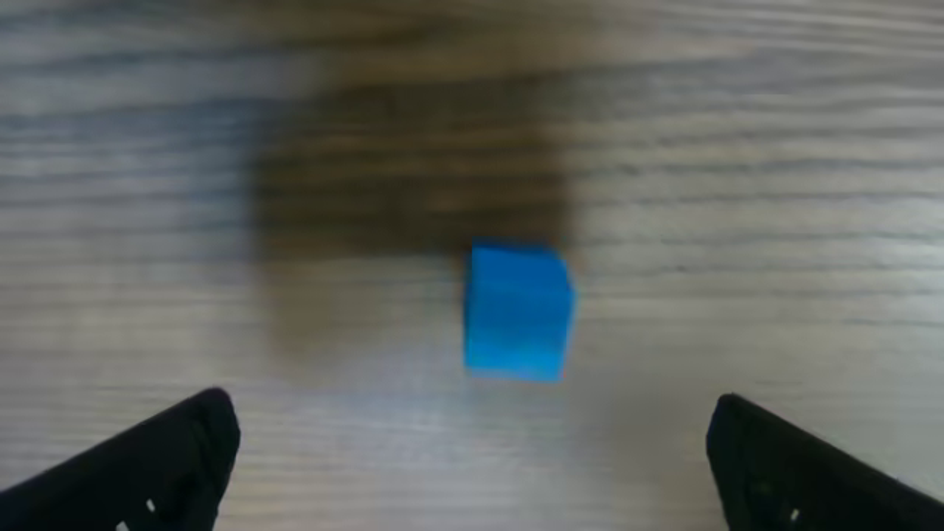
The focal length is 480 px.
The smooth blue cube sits 12.5 cm from the camera.
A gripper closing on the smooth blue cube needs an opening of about 2.8 cm.
